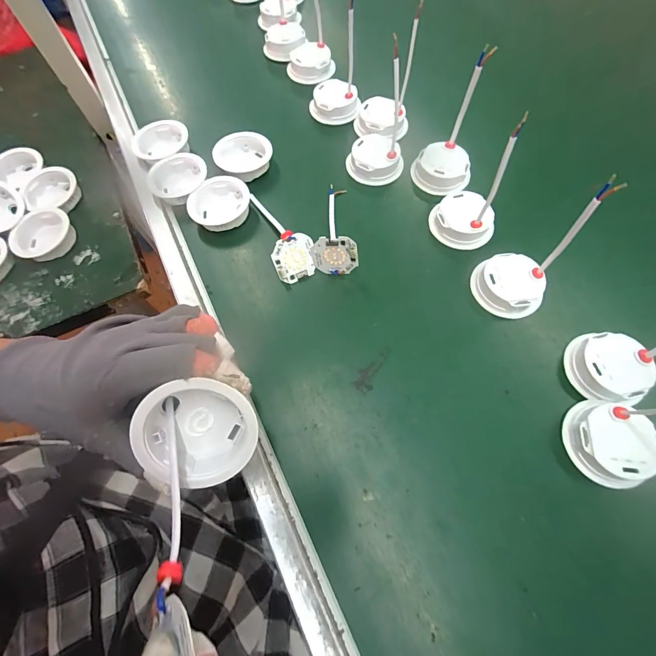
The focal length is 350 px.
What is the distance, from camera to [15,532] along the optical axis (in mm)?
273

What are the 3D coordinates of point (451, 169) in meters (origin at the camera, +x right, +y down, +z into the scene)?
(0.148, -0.190, 0.415)

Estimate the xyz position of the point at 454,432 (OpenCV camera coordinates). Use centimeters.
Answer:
(11.5, 9.5, 31.5)

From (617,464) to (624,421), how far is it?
3.7 cm

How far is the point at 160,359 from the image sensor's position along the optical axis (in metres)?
0.203

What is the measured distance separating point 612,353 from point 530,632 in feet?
1.165

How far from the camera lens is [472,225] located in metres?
0.377

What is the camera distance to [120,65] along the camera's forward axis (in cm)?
56.6

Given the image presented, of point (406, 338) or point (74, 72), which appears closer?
point (406, 338)

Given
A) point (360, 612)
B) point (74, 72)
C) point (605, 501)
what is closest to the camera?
point (360, 612)

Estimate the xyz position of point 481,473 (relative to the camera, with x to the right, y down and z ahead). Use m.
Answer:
(0.133, 0.125, 0.298)

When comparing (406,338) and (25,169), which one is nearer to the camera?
(406,338)

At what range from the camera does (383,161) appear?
1.391ft

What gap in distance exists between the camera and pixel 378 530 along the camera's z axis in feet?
0.934

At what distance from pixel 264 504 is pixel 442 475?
0.153m

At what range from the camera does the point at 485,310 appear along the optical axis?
36.5 centimetres

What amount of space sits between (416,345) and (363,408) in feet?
0.279

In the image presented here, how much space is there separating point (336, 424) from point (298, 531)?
92 millimetres

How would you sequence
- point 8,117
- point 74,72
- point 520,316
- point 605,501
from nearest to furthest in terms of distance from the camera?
point 605,501, point 520,316, point 74,72, point 8,117

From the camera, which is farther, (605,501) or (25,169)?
(25,169)

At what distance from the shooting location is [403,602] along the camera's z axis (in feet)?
0.865

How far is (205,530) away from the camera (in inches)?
14.58

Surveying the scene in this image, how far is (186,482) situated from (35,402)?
9.9 centimetres
